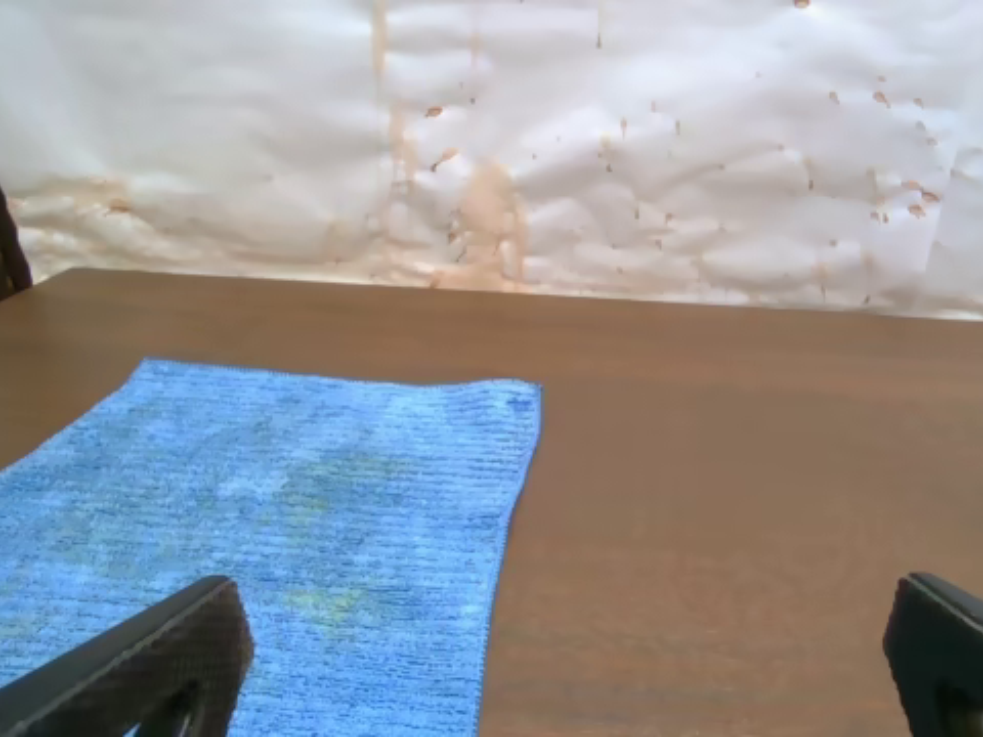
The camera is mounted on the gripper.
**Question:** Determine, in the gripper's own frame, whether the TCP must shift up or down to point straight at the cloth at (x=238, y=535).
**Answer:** down

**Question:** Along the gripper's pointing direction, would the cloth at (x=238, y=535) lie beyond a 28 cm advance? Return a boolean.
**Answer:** false

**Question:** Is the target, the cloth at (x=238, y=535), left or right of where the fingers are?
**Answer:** left

